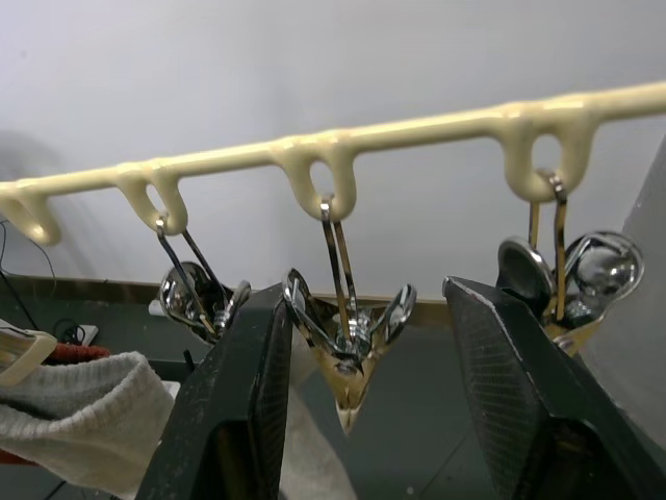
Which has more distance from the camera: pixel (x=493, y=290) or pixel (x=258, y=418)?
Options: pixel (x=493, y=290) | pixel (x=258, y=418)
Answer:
pixel (x=493, y=290)
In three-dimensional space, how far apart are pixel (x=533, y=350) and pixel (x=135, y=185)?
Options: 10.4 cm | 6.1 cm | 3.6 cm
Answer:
10.4 cm
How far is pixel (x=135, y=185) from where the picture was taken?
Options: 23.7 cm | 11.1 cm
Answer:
11.1 cm
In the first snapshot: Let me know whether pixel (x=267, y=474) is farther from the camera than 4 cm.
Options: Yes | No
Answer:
Yes
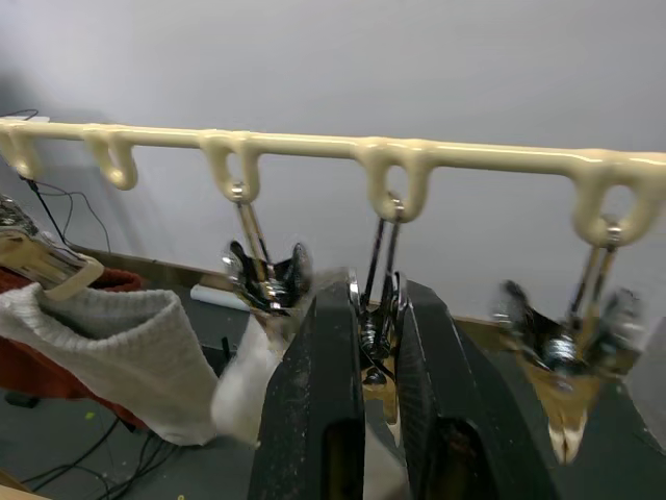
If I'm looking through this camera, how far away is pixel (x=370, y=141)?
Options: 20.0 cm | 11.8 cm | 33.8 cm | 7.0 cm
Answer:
11.8 cm
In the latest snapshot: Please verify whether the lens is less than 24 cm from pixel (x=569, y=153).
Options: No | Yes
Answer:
Yes
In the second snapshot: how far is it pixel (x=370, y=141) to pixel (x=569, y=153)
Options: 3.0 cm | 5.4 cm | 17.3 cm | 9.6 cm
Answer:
5.4 cm
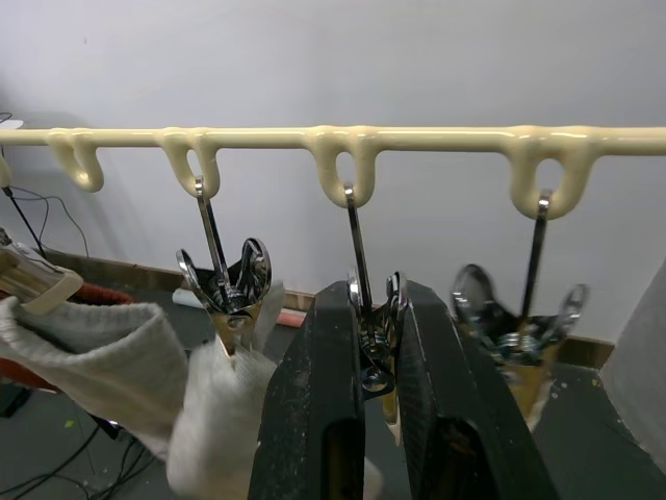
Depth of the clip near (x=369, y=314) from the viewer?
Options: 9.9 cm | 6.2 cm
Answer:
9.9 cm
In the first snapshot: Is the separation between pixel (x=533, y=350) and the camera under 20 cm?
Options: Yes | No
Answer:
Yes
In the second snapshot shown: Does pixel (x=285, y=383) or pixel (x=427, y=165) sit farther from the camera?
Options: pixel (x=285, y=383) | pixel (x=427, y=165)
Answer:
pixel (x=427, y=165)
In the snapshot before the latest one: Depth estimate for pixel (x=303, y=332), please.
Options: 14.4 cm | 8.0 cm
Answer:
8.0 cm
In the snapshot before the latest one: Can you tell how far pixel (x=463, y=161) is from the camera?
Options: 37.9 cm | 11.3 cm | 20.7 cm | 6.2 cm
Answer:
11.3 cm
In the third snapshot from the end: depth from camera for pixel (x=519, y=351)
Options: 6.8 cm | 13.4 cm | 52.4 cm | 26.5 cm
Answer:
6.8 cm
